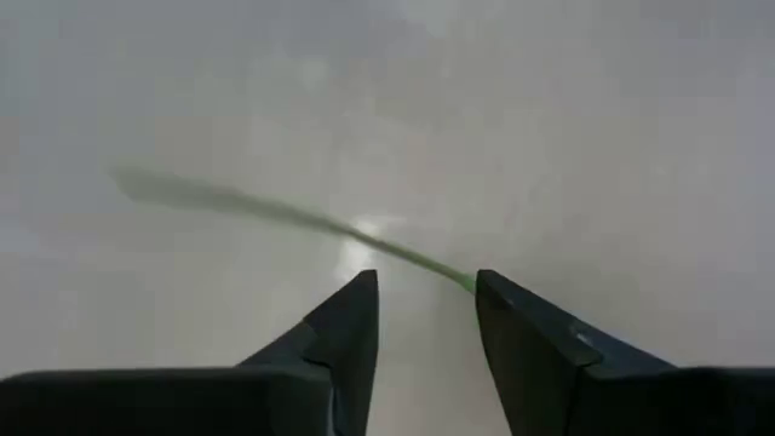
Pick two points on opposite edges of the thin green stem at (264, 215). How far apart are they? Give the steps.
Actual size ≈ 18.2 cm
Edge pixels: (111, 174), (453, 267)
Size in the image = √((453 - 111)² + (267 - 174)²) = 354 px
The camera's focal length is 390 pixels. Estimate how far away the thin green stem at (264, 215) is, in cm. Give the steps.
Depth = focal length · actual size / size in the image = 390 · 18.2 / 354 = 20.1 cm
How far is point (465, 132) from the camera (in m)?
0.192
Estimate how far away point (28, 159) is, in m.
0.208
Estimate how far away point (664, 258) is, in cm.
17.7
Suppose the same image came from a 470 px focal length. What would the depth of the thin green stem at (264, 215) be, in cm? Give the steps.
Depth = focal length · actual size / size in the image = 470 · 18.2 / 354 = 24.2 cm
